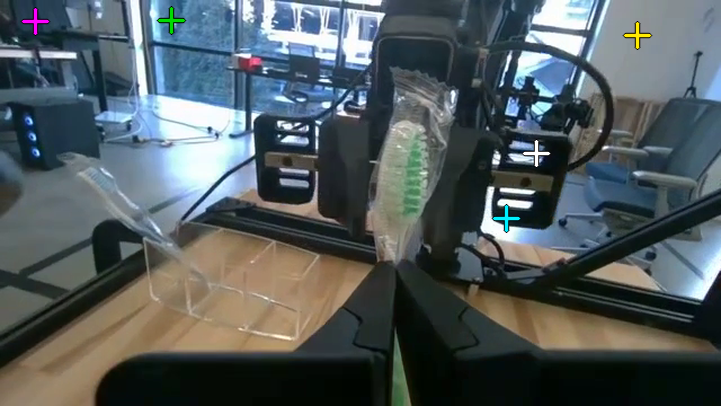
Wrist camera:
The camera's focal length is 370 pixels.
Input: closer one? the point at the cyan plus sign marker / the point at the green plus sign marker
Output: The point at the cyan plus sign marker
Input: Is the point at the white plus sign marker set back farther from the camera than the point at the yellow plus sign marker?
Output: No
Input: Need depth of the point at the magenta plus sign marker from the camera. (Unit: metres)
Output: Roughly 3.120 m
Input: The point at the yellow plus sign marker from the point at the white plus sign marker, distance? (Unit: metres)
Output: Roughly 4.412 m
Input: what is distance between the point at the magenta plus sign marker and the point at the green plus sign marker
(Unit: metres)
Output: Roughly 1.408 m
